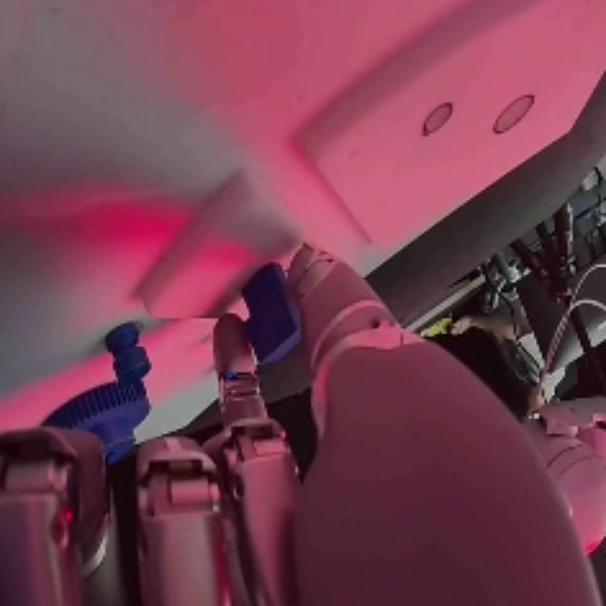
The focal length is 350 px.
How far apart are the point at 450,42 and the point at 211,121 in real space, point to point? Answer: around 6.9cm
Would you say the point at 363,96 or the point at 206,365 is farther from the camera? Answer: the point at 206,365
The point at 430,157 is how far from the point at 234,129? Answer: around 8.6cm
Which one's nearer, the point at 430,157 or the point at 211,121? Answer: the point at 211,121
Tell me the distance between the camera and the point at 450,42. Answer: around 8.9cm
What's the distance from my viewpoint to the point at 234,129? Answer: around 8.8cm
